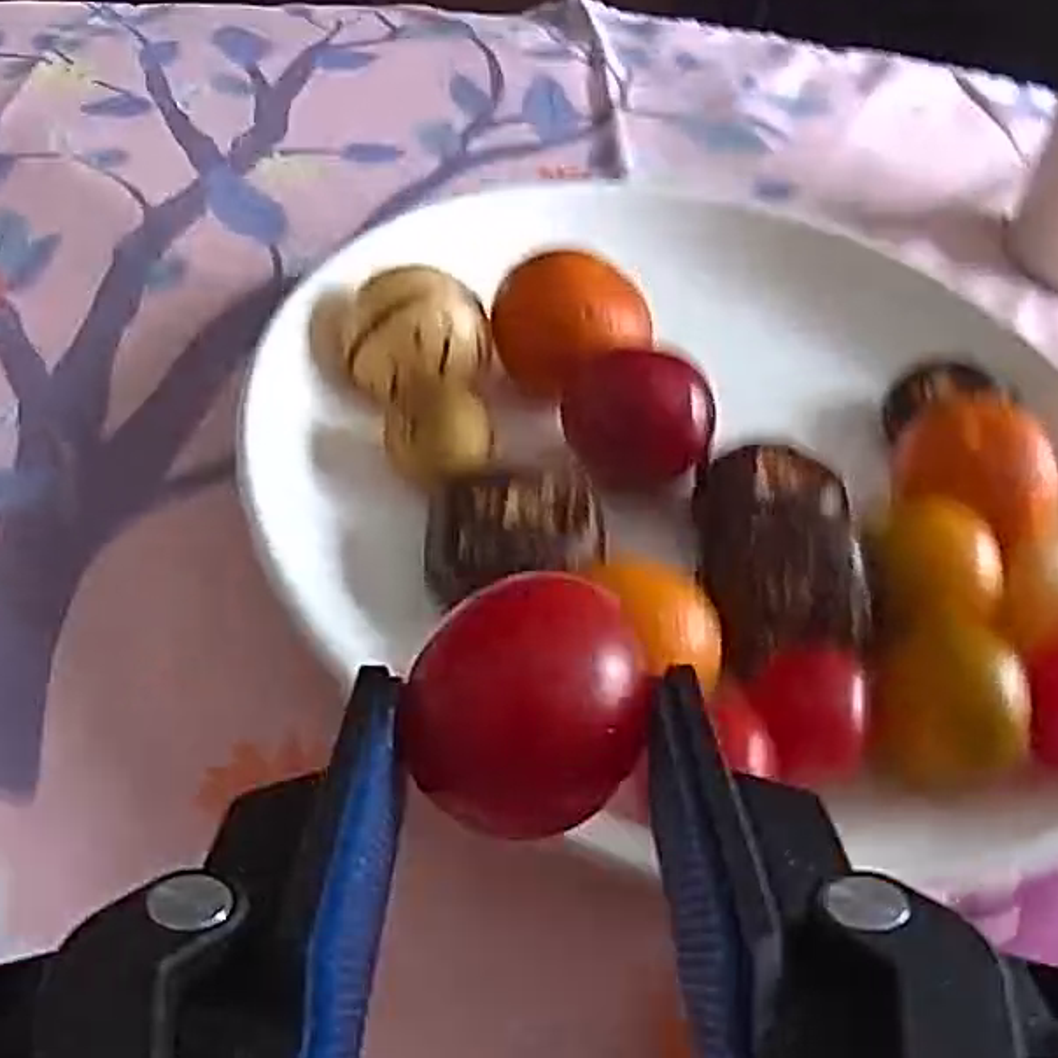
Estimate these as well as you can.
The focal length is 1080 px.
### Width of the red tomato at <531, 692> please.
approx. 2.6 cm

### Looking at this photo, is the red tomato at <531, 692> or the white plate farther from where the picture was taken?
the white plate

